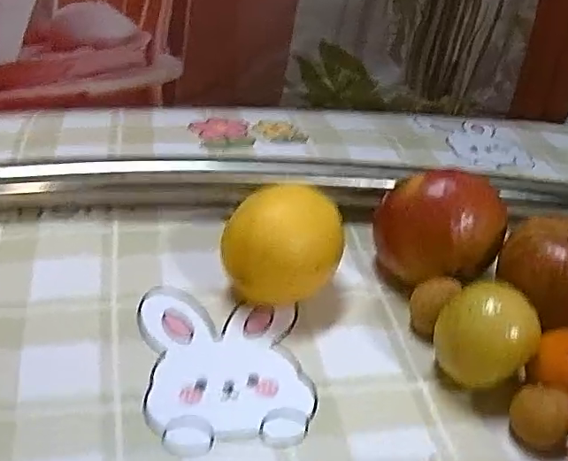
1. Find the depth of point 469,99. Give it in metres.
0.775 m
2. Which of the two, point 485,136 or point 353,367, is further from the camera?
point 485,136
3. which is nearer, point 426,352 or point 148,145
point 426,352
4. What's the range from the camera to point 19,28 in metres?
0.593 m
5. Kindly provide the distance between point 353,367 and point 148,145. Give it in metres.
0.226 m
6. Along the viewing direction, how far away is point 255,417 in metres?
0.257 m
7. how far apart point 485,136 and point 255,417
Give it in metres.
0.357 m
